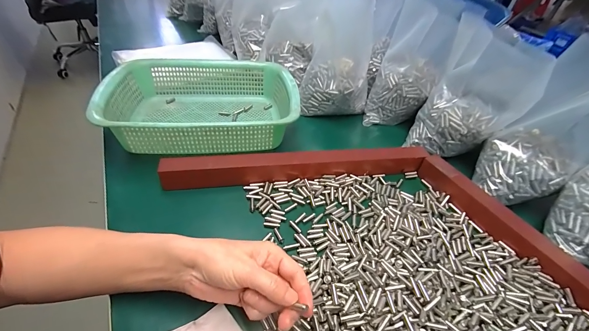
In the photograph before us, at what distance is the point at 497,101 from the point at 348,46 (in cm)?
27.3

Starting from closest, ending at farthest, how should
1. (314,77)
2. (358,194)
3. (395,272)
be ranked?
1. (395,272)
2. (358,194)
3. (314,77)

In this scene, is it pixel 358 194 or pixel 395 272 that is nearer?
pixel 395 272

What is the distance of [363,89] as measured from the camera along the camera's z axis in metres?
0.530

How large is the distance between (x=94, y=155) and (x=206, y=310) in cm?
203.8

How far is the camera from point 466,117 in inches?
17.25

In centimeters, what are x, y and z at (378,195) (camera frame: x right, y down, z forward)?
(12.4, 4.5, 40.5)

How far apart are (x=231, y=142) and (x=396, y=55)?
33.9cm

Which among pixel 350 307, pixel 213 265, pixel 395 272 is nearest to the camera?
pixel 213 265

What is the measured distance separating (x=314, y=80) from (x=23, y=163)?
2.120 m

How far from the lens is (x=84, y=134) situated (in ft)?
5.979

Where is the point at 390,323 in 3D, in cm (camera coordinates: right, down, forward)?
(9.4, 15.4, 26.8)

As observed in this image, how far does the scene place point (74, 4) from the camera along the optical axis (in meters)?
1.826

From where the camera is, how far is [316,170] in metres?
0.420

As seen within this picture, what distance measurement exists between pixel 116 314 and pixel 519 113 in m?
0.537

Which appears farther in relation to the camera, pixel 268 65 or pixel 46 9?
pixel 46 9

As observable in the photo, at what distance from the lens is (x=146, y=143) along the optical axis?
0.394 m

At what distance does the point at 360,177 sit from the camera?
1.412ft

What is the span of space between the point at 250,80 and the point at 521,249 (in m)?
0.506

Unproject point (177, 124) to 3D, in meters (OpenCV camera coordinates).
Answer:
(-0.157, -0.054, 0.368)

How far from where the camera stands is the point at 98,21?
6.740 ft

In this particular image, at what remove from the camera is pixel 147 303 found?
0.275 metres

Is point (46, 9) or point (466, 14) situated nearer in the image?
point (466, 14)
